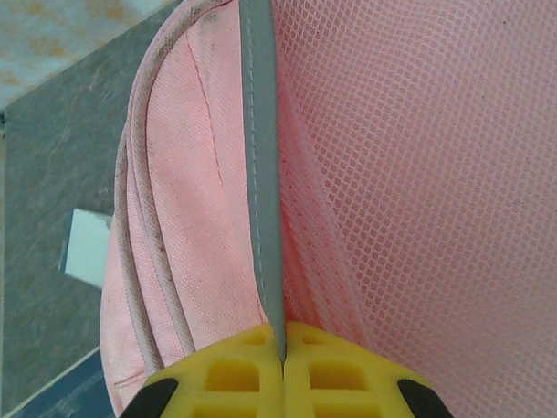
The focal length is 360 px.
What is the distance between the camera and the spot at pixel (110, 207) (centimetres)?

48.3

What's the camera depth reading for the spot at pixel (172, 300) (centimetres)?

12.4

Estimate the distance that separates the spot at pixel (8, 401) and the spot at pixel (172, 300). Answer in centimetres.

66.6

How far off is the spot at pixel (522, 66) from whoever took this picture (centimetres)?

11.5

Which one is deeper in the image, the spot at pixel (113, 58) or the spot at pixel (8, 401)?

spot at pixel (8, 401)

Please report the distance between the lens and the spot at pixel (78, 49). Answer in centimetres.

54.2

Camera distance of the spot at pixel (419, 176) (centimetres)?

11.6

